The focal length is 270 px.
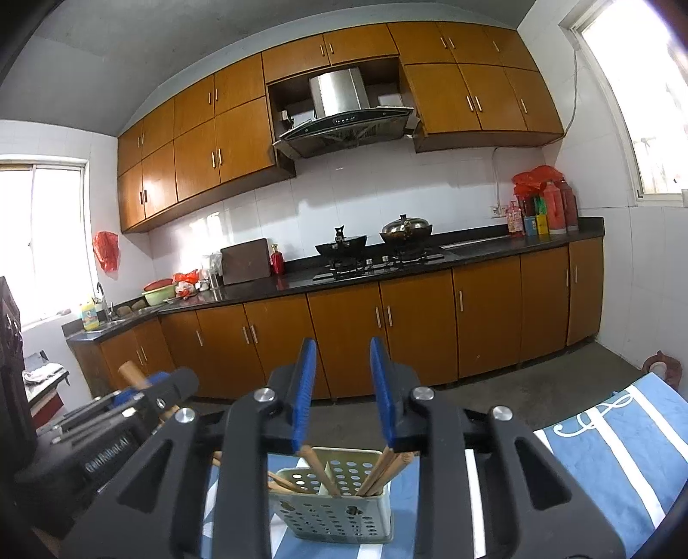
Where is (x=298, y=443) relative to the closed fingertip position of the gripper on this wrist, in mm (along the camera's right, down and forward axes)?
(-15, 13, -61)

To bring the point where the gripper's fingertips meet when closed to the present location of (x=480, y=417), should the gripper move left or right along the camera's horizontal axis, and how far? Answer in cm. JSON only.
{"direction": "right", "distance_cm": 4.7}

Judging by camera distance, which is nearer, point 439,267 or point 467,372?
point 439,267

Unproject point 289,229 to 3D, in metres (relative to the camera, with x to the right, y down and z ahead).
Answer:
(-0.396, -0.376, 1.907)

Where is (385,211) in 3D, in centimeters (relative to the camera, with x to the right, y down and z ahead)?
(29.7, -48.4, 180.0)

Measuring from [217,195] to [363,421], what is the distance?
5.904 ft

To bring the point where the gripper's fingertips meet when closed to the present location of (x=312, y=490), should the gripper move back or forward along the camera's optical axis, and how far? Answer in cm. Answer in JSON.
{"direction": "forward", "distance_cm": 10.9}

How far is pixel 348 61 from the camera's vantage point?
1.282 meters

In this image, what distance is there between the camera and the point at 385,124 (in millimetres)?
1409

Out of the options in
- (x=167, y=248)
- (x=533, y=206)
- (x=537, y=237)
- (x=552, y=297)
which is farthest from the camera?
(x=167, y=248)

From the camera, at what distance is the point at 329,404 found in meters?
1.517

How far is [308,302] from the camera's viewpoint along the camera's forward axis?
4.531 feet

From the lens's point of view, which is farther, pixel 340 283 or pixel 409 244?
pixel 409 244

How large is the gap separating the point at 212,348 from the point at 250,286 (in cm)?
49.1

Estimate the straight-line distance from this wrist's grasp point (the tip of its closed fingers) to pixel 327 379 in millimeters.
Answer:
1439

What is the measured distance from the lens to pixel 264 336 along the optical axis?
4.761 feet

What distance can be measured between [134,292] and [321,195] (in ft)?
6.174

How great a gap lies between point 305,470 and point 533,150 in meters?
2.422

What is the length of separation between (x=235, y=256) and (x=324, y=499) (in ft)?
6.486

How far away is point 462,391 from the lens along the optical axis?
1.343m

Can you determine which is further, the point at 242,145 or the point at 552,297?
the point at 242,145

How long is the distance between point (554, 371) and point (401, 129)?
1.851 meters

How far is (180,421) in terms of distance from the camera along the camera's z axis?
63mm

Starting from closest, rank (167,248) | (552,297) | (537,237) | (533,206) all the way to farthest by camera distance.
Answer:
(552,297) < (537,237) < (533,206) < (167,248)

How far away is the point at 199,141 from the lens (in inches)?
58.57

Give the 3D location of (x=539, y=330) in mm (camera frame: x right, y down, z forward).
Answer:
(1183, 298, 1252)

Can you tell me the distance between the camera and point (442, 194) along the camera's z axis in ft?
5.656
